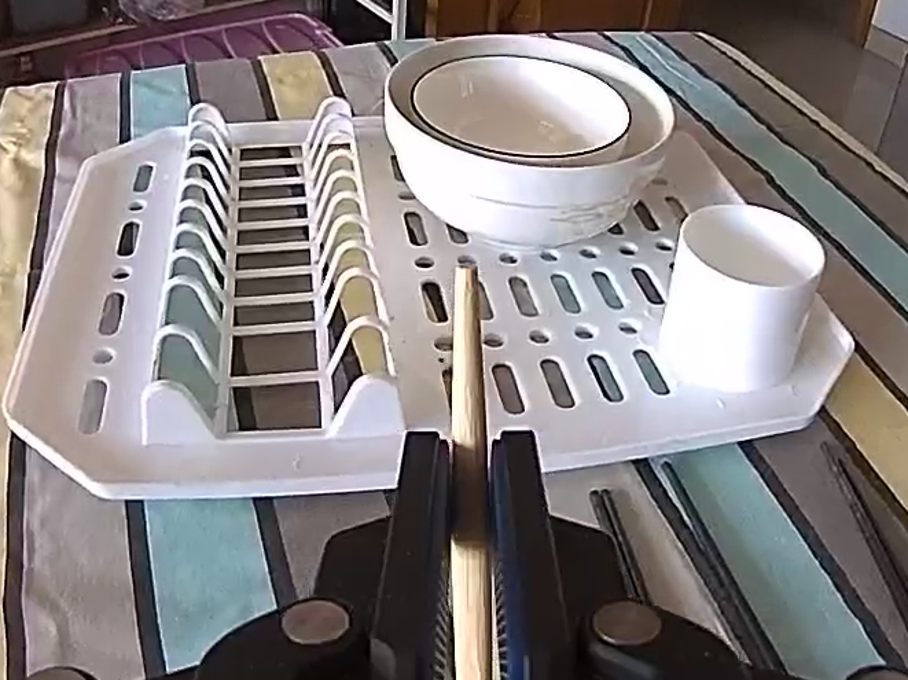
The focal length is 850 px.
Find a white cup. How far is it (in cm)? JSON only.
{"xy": [763, 296], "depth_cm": 34.1}
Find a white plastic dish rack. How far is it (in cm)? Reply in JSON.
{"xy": [245, 302], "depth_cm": 40.3}
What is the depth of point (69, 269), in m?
0.404
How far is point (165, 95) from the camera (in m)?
0.585
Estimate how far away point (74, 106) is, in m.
0.566
